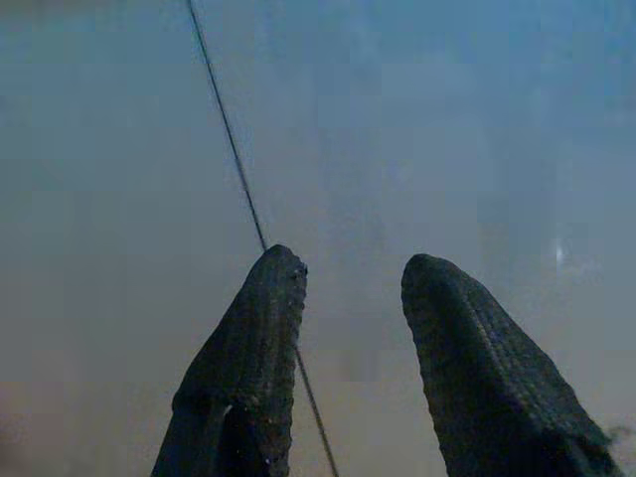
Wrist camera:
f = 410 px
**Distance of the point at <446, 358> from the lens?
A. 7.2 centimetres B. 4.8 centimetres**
A

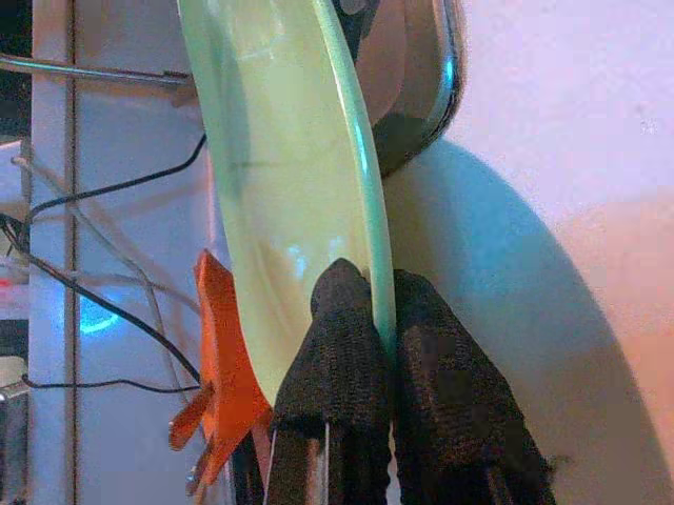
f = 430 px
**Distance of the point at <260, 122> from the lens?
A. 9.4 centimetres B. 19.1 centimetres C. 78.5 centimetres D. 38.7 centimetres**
B

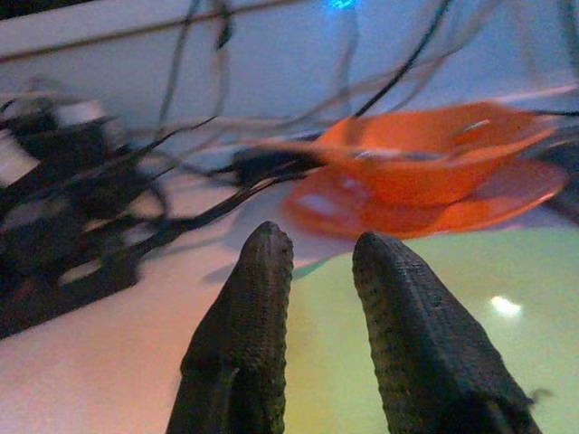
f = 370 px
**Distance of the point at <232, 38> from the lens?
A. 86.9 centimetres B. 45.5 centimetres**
B

